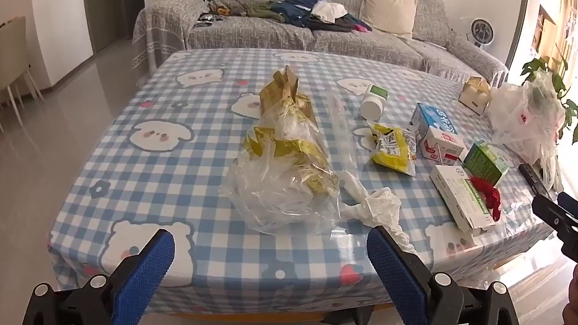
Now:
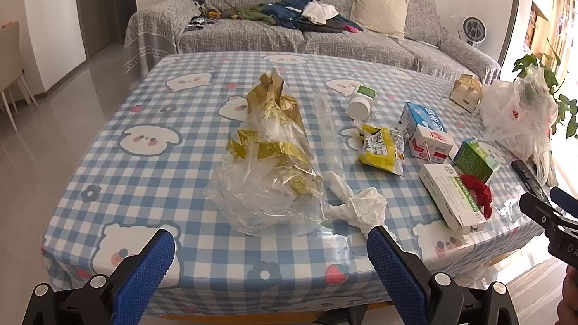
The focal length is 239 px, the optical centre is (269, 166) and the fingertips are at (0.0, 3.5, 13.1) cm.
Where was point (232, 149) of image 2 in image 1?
[248, 146]
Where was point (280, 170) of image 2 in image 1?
[299, 168]
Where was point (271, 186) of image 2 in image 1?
[289, 184]
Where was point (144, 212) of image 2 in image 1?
[155, 209]
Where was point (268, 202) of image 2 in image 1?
[285, 201]
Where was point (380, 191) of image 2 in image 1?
[393, 191]
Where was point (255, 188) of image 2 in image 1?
[272, 186]
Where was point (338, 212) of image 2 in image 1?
[353, 212]
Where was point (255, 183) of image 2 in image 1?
[272, 181]
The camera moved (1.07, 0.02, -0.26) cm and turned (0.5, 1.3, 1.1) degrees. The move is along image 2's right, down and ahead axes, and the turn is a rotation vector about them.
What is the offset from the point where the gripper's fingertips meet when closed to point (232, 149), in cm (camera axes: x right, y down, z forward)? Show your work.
In image 1: (248, 146)
Lens distortion: too large to triangulate
Depth: about 22.8 cm
Right of the camera = (x - centre x) * depth / focal length = (232 - 269) * 22.8 / 239 = -3.5 cm
Down from the camera = (y - centre y) * depth / focal length = (149 - 166) * 22.8 / 239 = -1.6 cm
Offset = (right, down, depth) - fingertips = (-3.5, -1.6, 22.8) - (0.0, 3.5, 13.1) = (-3.5, -5.1, 9.7) cm
Is that point where the fingertips would close? no
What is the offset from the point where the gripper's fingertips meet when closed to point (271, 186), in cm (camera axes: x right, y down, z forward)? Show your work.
In image 1: (289, 184)
Lens distortion: small
Without the rotation = (289, 184) rotated by (-0.5, -1.3, -1.1) degrees = (284, 186)
Shift in x = 284 - 271 = 13 px
Pixels from centre = 284 - 269 = 15 px
Depth = (focal length * move right - pixels from centre * move ahead) / shift = (239 * 1.07 - 15 * (-0.26)) / 13 = (255.73 - (-3.9)) / 13 = 259.63 / 13 = 20.0 cm
Right of the camera = (x - centre x) * depth / focal length = (271 - 269) * 20.0 / 239 = 0.2 cm
Down from the camera = (y - centre y) * depth / focal length = (186 - 166) * 20.0 / 239 = 1.7 cm
Offset = (right, down, depth) - fingertips = (0.2, 1.7, 20.0) - (0.0, 3.5, 13.1) = (0.2, -1.8, 6.9) cm
Is that point where the fingertips would close? no
